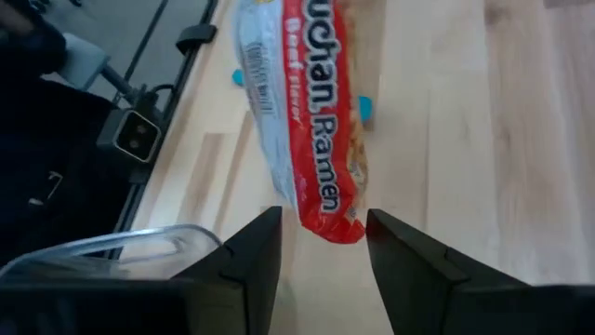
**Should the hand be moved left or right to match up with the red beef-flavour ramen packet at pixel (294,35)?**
left

